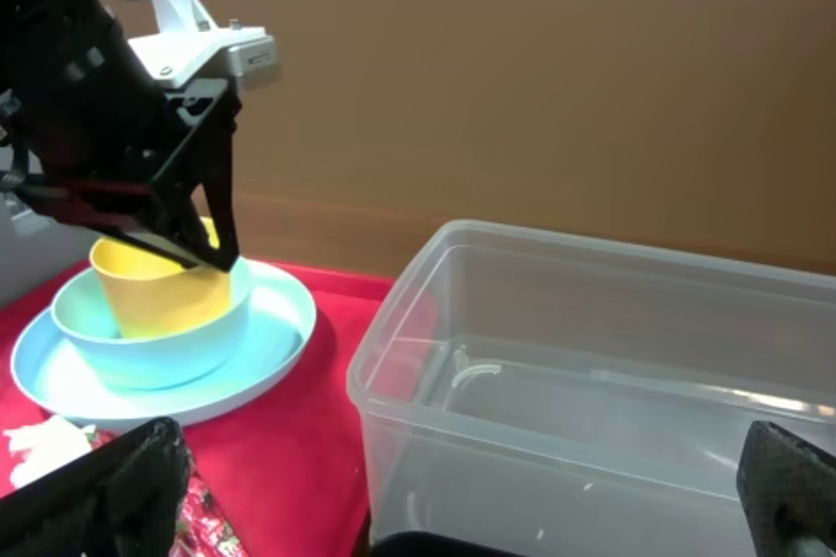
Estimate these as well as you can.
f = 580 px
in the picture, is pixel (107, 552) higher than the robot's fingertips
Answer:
No.
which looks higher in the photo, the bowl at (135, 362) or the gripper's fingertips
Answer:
In the photo, the bowl at (135, 362) appears higher than the gripper's fingertips.
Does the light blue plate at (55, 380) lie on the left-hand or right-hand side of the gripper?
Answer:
It's left for the light blue plate at (55, 380).
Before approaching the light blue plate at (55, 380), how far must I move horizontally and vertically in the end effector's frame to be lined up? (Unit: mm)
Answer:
You'd move 250 mm to the left and 154 mm down.
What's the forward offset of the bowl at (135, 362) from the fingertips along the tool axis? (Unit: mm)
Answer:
Estimated 192 mm.
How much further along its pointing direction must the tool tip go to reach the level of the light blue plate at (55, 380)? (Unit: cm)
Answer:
Approx. 20.6 cm.
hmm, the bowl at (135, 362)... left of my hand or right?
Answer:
Left, I think.
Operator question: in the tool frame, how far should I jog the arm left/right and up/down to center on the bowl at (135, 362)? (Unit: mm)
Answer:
The in-plane displacement from the gripper axis to the bowl at (135, 362) amounts to 187 mm to the left and 129 mm down.
